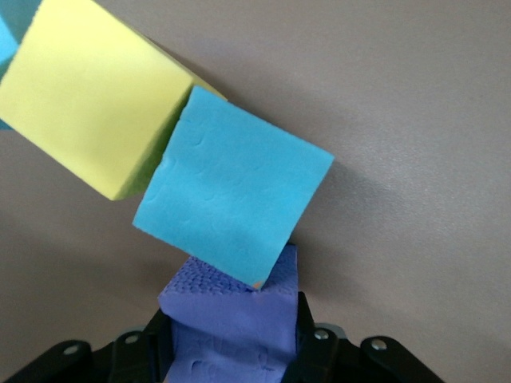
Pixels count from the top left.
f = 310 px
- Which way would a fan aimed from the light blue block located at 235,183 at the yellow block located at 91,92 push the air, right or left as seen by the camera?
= left
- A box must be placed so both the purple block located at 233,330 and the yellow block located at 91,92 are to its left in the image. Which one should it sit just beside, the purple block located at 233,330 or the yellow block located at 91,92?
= the purple block
